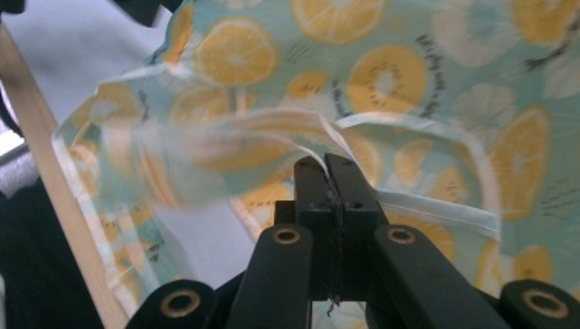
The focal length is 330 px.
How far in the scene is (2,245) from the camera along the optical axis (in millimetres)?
334

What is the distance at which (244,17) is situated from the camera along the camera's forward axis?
20.1 cm

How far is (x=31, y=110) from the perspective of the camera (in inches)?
11.64

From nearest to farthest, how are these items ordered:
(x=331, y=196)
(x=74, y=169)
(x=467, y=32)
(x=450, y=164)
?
(x=331, y=196) < (x=467, y=32) < (x=450, y=164) < (x=74, y=169)

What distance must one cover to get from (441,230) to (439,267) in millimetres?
140

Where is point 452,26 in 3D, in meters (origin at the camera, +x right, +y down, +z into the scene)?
(0.086, -0.073, 0.174)

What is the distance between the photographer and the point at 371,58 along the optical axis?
20.1 centimetres

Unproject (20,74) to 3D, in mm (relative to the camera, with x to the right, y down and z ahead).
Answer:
(-258, -86, 319)

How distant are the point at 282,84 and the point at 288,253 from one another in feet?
0.529

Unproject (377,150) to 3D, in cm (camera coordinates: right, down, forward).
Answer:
(5.6, -0.9, 21.2)

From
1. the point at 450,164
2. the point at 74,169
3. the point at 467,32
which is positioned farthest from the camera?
the point at 74,169

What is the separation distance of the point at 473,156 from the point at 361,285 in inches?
5.92

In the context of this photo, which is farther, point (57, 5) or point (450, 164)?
point (57, 5)

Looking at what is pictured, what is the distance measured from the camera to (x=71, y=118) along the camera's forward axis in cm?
27.2

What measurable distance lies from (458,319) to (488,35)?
167mm

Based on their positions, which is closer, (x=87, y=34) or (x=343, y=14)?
(x=343, y=14)

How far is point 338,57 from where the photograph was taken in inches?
8.07

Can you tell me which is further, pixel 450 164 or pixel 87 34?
pixel 87 34

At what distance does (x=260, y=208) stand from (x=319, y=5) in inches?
5.05

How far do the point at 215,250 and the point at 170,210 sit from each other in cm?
4.4

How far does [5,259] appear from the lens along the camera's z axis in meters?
0.325

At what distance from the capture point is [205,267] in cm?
20.3

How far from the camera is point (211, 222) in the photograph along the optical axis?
0.219 meters
